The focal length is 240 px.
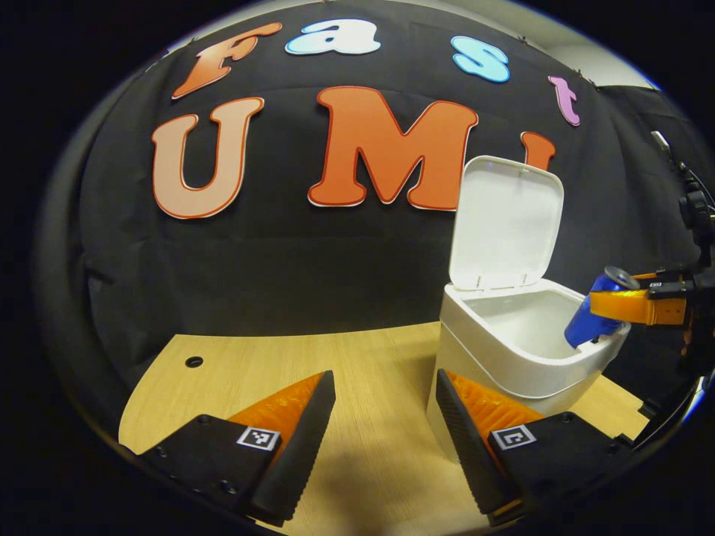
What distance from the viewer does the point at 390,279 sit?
1.910 ft

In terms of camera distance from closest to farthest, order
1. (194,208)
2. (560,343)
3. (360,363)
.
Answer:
1. (560,343)
2. (194,208)
3. (360,363)

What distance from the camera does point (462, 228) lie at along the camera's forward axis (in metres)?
0.27

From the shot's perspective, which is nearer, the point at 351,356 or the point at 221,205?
the point at 221,205

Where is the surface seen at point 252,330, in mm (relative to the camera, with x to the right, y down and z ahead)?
(-286, 185, 578)

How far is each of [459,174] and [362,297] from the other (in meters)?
0.41

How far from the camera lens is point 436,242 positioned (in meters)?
0.56

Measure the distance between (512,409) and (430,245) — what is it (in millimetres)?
519

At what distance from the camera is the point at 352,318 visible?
61.4 centimetres

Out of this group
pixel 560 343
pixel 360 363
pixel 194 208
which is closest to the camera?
pixel 560 343

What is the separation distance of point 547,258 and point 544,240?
38 mm

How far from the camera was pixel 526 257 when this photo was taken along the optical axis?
29.6 centimetres

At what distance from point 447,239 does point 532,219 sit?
292 millimetres

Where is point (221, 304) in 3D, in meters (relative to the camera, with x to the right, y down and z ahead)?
(-0.344, 0.099, 0.526)

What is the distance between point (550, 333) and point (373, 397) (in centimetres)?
36.3

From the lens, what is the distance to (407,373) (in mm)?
487

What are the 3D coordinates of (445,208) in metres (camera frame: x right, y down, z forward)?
(0.201, -0.159, 0.516)

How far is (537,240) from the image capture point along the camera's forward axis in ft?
0.93

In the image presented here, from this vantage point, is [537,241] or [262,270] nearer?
[537,241]

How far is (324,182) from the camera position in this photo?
447 mm

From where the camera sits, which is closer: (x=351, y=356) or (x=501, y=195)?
(x=501, y=195)

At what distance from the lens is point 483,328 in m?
0.19

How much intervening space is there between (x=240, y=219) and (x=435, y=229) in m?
0.44
